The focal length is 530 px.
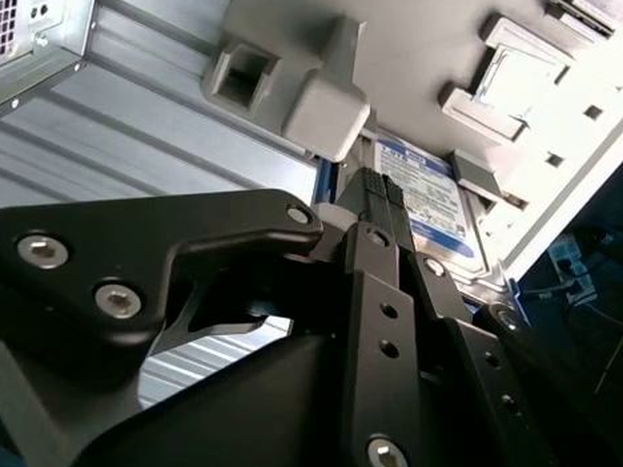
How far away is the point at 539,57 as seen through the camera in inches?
12.29

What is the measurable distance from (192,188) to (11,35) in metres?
0.155

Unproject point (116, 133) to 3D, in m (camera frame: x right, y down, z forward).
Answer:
(-0.139, -0.072, 0.383)

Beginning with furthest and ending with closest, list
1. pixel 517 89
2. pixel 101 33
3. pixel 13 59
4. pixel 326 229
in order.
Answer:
1. pixel 101 33
2. pixel 517 89
3. pixel 13 59
4. pixel 326 229

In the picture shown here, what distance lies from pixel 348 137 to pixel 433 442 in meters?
0.152

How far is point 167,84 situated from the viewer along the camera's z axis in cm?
36.0

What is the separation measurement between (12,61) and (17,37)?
13mm

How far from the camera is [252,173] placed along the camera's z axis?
0.391m

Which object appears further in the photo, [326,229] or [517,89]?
[517,89]

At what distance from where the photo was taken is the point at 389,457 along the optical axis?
6.7cm

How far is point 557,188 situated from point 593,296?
115.6 centimetres

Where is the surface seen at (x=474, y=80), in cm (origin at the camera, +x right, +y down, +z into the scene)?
(10.4, -9.8, 33.2)

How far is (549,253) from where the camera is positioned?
1319 millimetres

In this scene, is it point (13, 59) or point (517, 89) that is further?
point (517, 89)

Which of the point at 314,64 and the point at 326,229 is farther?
the point at 314,64

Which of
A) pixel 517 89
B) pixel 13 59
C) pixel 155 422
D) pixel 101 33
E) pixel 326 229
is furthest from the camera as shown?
pixel 101 33

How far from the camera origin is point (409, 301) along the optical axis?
10.1 centimetres

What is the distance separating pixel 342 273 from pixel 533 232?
330 millimetres

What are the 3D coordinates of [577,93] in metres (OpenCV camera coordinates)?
(0.174, -0.091, 0.336)

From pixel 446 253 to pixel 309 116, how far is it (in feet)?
0.320

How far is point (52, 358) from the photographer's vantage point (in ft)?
0.233

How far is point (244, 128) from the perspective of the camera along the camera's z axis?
1.222 feet

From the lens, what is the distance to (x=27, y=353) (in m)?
0.072
